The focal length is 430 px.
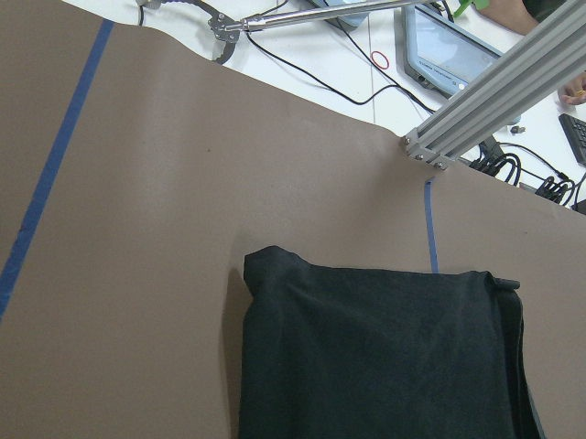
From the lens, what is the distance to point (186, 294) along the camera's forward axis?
0.35 meters

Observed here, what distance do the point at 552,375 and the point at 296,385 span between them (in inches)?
13.80

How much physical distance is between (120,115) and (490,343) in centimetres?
45.2

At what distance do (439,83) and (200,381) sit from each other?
2.368 feet

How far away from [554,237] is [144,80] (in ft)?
1.96

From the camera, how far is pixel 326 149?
0.49 m

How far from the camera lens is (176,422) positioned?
0.997 feet

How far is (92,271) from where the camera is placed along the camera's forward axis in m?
0.32

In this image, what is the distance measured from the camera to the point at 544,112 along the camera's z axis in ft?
3.42

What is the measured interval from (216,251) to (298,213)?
101 mm

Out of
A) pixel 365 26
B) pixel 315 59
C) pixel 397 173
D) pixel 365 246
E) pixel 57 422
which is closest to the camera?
pixel 57 422

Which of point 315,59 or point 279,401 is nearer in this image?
point 279,401

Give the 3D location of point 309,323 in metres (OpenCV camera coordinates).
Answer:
(0.014, 0.090, 0.379)

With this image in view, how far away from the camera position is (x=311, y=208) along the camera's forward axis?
44.4 centimetres

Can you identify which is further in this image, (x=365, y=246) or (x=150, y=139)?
(x=365, y=246)

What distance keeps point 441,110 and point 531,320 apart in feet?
0.94

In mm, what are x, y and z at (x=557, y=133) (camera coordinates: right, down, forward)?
(637, -213, 1025)

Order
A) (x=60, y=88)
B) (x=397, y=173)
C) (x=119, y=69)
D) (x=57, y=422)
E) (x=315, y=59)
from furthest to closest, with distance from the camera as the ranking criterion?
(x=315, y=59) → (x=397, y=173) → (x=119, y=69) → (x=60, y=88) → (x=57, y=422)

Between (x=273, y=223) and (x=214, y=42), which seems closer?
(x=273, y=223)

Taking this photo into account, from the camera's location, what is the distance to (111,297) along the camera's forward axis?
31.8 cm

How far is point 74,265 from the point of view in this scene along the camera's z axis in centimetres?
31.6

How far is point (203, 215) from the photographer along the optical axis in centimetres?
38.3

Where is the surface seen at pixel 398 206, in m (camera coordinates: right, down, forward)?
(0.125, -0.019, 0.506)
